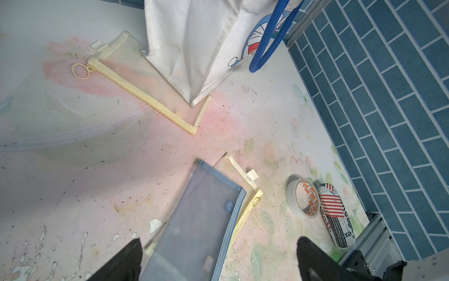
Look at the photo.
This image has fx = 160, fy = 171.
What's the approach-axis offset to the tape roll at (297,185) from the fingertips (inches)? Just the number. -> 10.0
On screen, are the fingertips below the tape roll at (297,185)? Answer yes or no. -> yes
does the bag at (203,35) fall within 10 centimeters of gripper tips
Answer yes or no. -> no
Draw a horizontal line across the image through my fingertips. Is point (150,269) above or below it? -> below
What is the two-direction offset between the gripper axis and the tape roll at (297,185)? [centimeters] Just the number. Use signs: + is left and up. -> (-19.5, -16.5)
